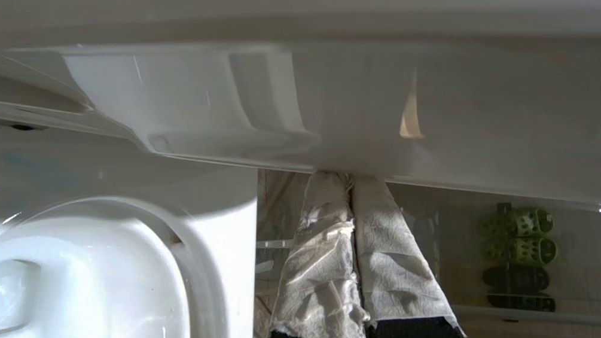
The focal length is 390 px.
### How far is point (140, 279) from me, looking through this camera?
17.5 inches

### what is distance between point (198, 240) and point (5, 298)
8.5 inches

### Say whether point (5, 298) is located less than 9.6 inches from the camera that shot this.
no

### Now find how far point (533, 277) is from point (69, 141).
68.5 inches

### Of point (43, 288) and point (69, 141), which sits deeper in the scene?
point (43, 288)

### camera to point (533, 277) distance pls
60.7 inches

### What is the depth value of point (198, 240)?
16.6 inches

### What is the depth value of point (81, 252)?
17.0 inches

